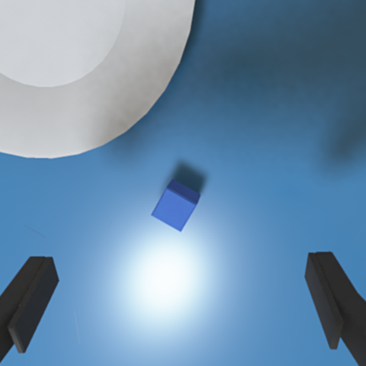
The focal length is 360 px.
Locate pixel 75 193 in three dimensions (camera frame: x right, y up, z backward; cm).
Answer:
(-6.1, -0.6, -20.7)

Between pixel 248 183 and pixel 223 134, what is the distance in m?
0.029

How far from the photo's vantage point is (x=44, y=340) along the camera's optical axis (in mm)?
238

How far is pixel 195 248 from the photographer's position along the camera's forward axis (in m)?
0.204

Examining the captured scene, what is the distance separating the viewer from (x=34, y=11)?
181mm

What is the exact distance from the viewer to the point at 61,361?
0.241m

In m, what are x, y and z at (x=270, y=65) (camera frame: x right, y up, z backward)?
(0.043, 0.057, -0.173)

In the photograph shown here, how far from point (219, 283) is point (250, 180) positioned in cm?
6.4

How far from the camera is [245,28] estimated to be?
171 mm

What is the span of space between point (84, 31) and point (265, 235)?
0.462 ft

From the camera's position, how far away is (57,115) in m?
0.185

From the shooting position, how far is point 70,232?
214 millimetres

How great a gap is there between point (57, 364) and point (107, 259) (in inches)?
3.47

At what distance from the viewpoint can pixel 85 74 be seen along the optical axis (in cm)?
18.5

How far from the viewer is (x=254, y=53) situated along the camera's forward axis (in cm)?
17.3

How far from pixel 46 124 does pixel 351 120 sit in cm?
15.3

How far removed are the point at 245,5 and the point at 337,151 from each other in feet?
0.276

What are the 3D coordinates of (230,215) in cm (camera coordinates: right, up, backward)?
(2.6, -1.8, -19.6)
